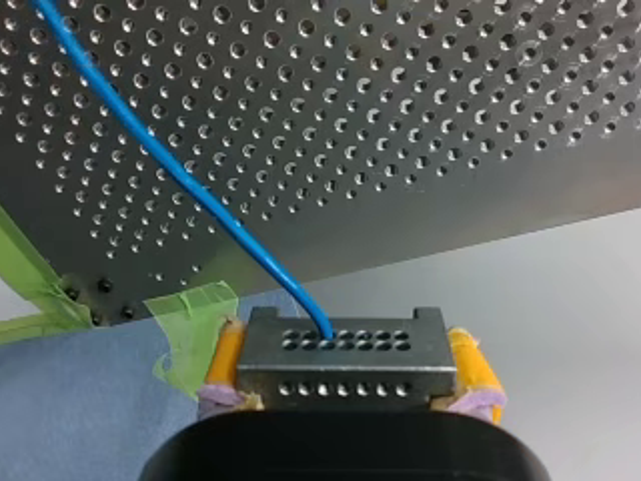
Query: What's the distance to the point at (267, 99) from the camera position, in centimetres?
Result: 35.4 centimetres
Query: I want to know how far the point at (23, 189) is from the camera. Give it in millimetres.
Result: 405 millimetres
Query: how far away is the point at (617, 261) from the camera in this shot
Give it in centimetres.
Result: 43.1 centimetres
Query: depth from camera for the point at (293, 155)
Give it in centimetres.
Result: 37.7 centimetres
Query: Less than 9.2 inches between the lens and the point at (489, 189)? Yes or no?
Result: no
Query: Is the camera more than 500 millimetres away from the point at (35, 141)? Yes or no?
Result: no
